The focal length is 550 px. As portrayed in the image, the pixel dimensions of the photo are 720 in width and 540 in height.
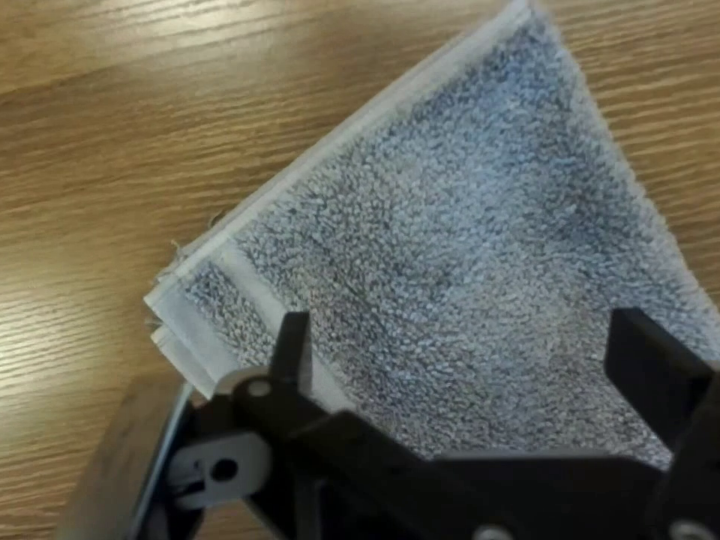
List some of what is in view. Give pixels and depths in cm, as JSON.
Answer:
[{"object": "towel", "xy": [474, 202], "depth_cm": 21.1}]

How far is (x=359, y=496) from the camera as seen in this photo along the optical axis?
0.080 meters

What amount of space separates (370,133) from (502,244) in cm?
6.7

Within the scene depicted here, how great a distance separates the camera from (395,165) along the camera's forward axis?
20.9cm

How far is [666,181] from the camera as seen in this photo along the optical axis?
0.697 ft

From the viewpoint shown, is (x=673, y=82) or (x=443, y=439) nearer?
(x=673, y=82)

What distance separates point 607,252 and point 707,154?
0.053 meters

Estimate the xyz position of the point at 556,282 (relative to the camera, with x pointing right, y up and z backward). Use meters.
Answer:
(0.078, -0.005, -0.216)

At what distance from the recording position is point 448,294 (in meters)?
0.221

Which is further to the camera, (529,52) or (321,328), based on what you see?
(321,328)

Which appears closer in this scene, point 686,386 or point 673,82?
point 686,386

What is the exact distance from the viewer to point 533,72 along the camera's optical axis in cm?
19.7

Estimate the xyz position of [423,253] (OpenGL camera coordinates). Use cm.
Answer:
(2.5, 0.6, -21.7)

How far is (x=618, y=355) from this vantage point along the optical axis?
15.5 centimetres

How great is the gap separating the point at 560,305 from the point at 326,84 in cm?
12.7

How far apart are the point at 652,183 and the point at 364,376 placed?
0.138m

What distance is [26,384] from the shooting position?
0.258 meters

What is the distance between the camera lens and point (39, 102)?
22.3 cm
